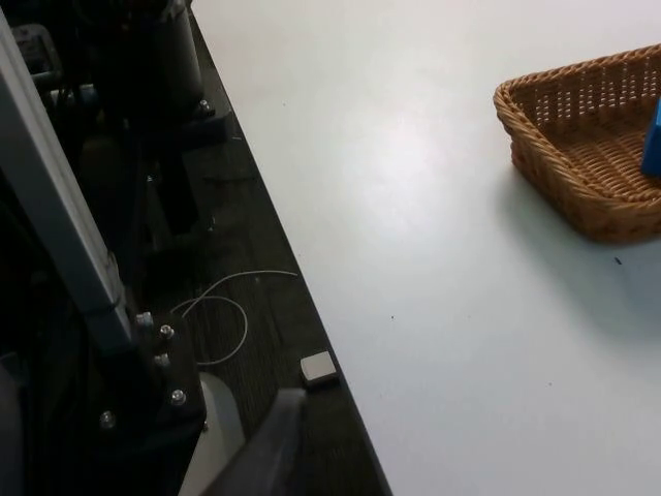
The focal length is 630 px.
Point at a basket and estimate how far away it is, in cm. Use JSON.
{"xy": [559, 134], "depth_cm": 62.8}
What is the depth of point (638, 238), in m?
0.530
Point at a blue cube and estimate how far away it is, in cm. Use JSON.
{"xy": [653, 138], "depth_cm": 55.5}
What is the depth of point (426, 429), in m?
0.429
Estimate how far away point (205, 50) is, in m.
0.802
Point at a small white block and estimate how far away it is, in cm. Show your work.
Pixel: (319, 367)
Edges: (313, 354), (323, 388)
Apparent size = √((323 - 313)² + (388 - 354)²) = 35 px
True size ≈ 7.3 cm
Distance from the camera = focal length × true size / apparent size = 630 × 7.3 / 35 = 131.4 cm
